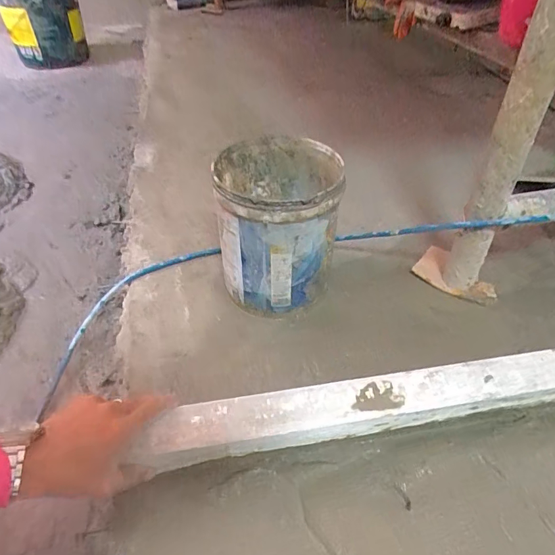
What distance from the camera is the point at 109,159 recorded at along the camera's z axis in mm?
1068

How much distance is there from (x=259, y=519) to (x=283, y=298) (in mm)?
275

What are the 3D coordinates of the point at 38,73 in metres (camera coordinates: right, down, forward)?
(-0.821, -0.699, 1.470)

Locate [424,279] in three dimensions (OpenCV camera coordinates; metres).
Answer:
(0.236, 0.004, 0.686)

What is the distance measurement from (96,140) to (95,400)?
3.148ft

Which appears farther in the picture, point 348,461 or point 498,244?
point 498,244

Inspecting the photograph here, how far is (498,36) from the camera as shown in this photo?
1094 mm

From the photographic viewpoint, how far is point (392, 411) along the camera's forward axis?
439 millimetres

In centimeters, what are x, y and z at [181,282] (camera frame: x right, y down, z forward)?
(-15.3, 0.8, 67.9)

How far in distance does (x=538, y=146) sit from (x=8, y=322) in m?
1.061

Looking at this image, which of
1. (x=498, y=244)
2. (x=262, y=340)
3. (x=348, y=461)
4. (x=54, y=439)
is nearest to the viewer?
(x=54, y=439)

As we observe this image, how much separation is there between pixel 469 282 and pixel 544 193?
0.529ft

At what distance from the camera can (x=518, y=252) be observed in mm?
730

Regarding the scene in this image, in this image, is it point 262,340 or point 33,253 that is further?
point 33,253

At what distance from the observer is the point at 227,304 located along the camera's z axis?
64.7cm

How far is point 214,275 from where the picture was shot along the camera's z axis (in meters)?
0.694

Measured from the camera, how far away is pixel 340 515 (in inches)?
16.99

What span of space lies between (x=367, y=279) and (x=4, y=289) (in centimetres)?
60.6

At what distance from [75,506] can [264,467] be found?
227mm

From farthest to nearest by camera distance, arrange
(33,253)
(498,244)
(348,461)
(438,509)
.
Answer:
(33,253), (498,244), (348,461), (438,509)

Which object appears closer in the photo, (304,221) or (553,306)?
(304,221)

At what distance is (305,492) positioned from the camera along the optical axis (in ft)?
1.473

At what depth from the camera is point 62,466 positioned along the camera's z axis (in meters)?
0.379
